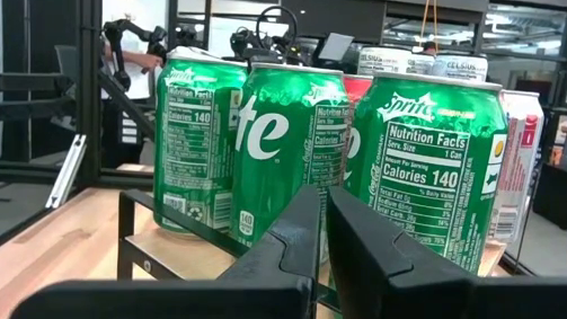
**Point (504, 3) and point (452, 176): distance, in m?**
4.75 m

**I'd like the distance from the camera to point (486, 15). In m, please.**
3.86 m

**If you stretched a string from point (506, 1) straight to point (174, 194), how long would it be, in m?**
4.78 m

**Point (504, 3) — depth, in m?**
3.89 m

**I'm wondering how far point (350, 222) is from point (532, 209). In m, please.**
3.75 m

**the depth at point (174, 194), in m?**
0.26 m

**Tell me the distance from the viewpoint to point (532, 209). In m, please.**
3.12 m

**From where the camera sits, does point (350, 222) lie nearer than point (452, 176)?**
yes

